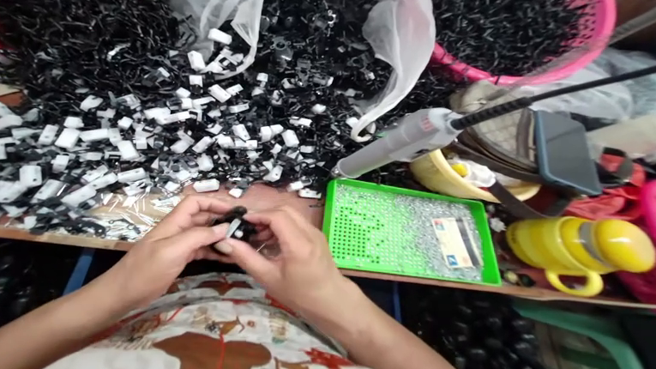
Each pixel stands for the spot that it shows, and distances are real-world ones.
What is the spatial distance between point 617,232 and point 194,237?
0.516 meters

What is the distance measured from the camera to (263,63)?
0.356 meters

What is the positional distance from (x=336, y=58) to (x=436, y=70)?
0.576 ft

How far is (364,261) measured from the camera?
0.403 meters

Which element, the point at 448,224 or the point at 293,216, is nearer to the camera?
the point at 293,216

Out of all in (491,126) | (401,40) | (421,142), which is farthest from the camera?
(491,126)

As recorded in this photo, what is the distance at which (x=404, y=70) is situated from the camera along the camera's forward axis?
376 mm

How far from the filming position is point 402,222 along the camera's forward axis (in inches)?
17.47

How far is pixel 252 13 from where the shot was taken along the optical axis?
310 mm

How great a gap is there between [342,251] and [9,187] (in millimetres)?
411

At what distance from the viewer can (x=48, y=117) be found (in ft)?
0.914

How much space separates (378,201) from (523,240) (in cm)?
23.6

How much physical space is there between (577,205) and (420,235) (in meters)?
0.269

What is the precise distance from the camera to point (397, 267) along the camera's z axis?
41.9 cm

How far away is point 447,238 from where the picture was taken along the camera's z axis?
0.457 metres

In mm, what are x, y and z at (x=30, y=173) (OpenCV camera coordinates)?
(-336, -13, 254)

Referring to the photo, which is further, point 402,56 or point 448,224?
point 448,224

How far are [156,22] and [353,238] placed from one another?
485 millimetres

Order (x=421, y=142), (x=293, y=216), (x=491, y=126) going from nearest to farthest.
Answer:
1. (x=421, y=142)
2. (x=293, y=216)
3. (x=491, y=126)

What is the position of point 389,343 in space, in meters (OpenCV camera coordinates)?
(0.047, 0.176, 0.276)

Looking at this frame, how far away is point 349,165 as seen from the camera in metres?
0.341

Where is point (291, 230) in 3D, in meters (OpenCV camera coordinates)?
(-0.034, 0.052, 0.246)
